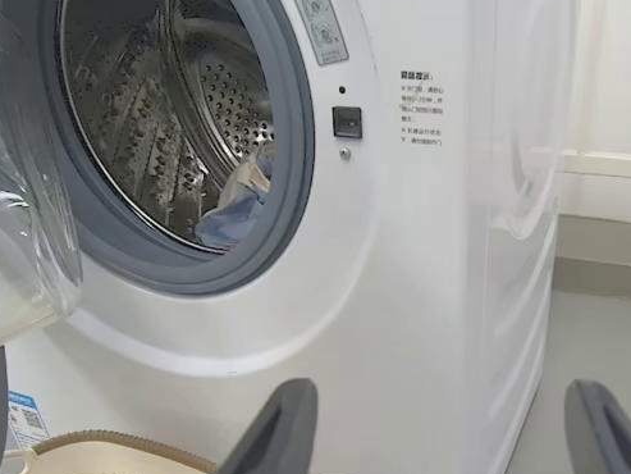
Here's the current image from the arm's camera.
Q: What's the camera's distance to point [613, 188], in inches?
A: 48
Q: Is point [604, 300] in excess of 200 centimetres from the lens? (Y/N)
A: N
